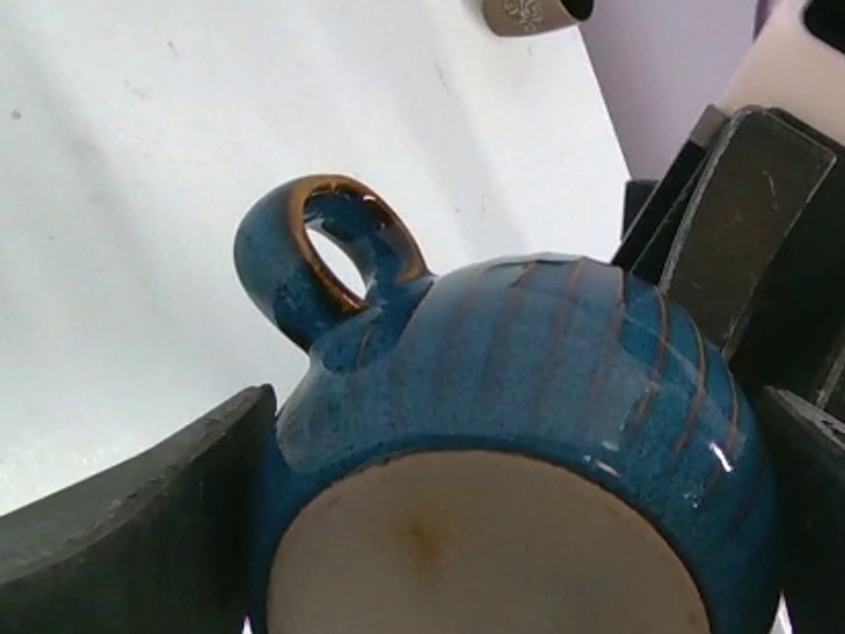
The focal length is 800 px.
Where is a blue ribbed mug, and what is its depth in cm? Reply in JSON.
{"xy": [513, 589], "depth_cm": 10.9}
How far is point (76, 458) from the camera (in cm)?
41.2
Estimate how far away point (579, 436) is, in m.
0.103
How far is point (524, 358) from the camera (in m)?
0.108
